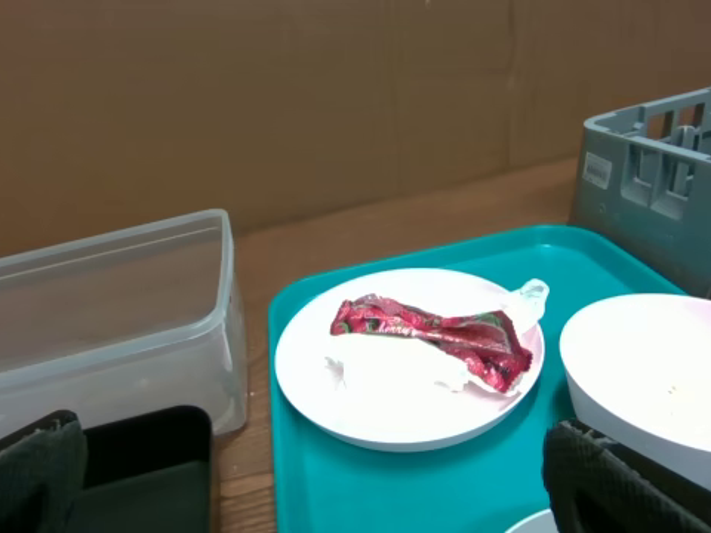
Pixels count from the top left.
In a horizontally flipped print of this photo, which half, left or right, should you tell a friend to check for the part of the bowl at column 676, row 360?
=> left
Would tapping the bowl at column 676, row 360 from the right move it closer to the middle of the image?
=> yes
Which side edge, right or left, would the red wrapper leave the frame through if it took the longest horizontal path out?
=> left
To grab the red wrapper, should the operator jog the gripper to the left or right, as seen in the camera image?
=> right
